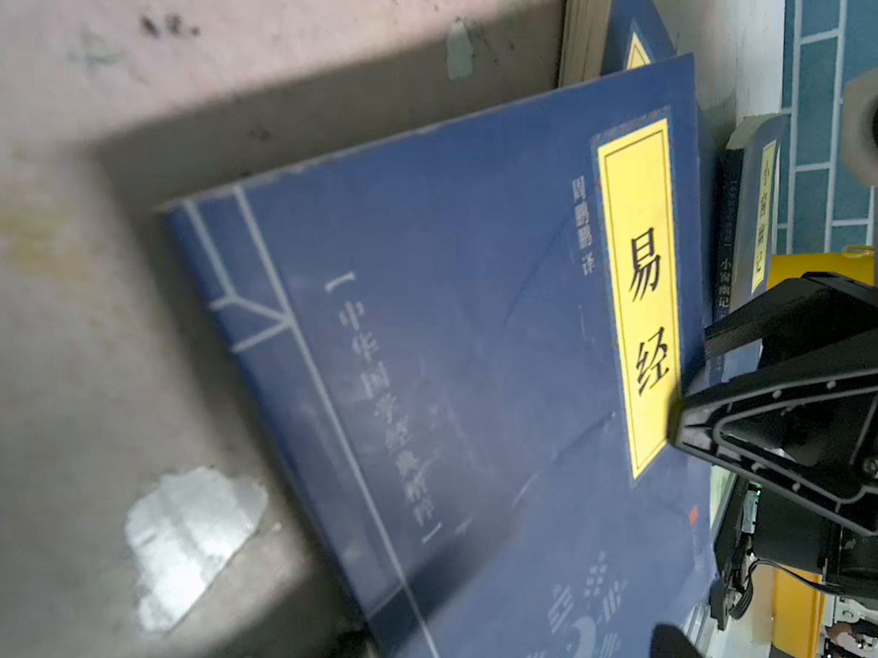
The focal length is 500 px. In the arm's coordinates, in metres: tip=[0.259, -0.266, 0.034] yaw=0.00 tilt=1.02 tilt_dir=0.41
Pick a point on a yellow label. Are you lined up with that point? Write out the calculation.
Yellow label: at (632, 159)
Where the gripper would land if it went straight down: (446, 625)
Error right in the image ≈ 0.062 m
Error up in the image ≈ 0.096 m
Image right, in the arm's axes = (cos(yaw), sin(yaw)) = (cos(0.00), sin(0.00)) = (1.000, 0.000)
Image up, in the arm's axes = (-sin(yaw), cos(yaw)) = (0.000, 1.000)
Move = error right * image right + error up * image up = 0.062 * (1.000, 0.000) + 0.096 * (0.000, 1.000) = (0.062, 0.096) m
New position = tip + move = (0.259, -0.266) + (0.062, 0.096) = (0.321, -0.170) m
Distance to move = sqrt(0.062^2 + 0.096^2) = 0.114 m
Lined up (within 0.02 m)? 0.114 >= 0.02, so no
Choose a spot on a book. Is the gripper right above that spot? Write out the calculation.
Book: at (450, 282)
Where the gripper would land if it went straight down: (446, 625)
Error right in the image ≈ -0.002 m
Error up in the image ≈ 0.064 m
Image right, in the arm's axes = (cos(yaw), sin(yaw)) = (cos(0.00), sin(0.00)) = (1.000, 0.000)
Image up, in the arm's axes = (-sin(yaw), cos(yaw)) = (0.000, 1.000)
Move = error right * image right + error up * image up = -0.002 * (1.000, 0.000) + 0.064 * (0.000, 1.000) = (-0.002, 0.064) m
New position = tip + move = (0.259, -0.266) + (-0.002, 0.064) = (0.257, -0.202) m
Distance to move = sqrt((-0.002)^2 + 0.064^2) = 0.064 m
Lined up (within 0.02 m)? 0.064 >= 0.02, so no
